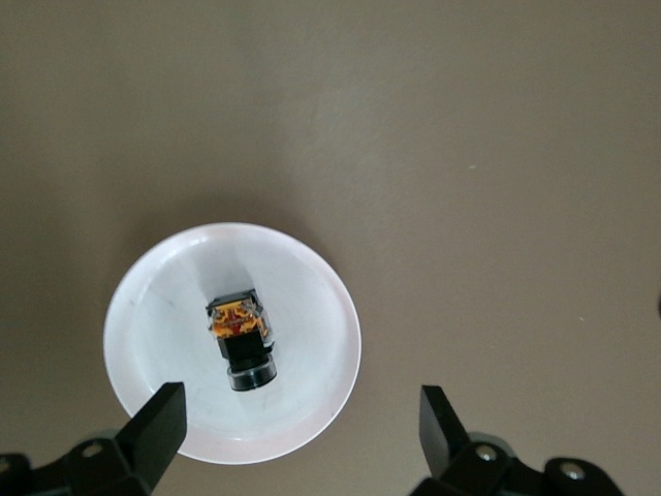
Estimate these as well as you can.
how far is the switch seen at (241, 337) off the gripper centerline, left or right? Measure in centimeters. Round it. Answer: Left: 5 cm
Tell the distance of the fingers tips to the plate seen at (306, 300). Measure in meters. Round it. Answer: 0.14 m
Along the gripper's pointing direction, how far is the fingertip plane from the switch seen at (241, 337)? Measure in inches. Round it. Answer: 4 in
